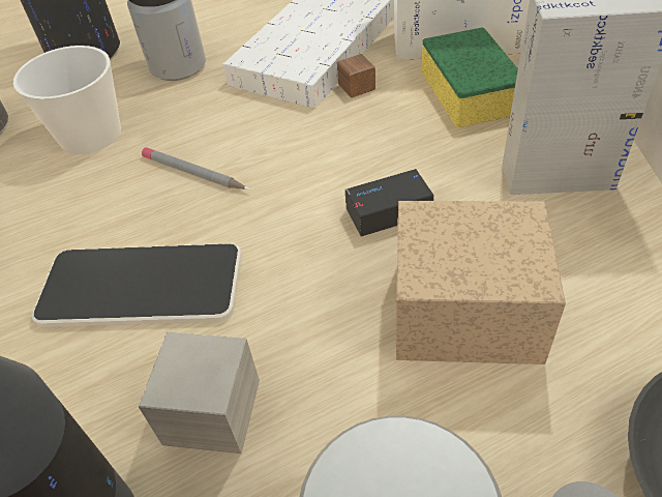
What's the distance to the pen seen at (192, 169) from the camera position (mm)?
approx. 593mm
Going by depth from the camera, is the point at (547, 5) the nearer one relative to the point at (208, 22)? (Y/N)
Y
From the pen seen at (192, 169), how far is the cup seen at (80, 110) (mm)?
approx. 118mm
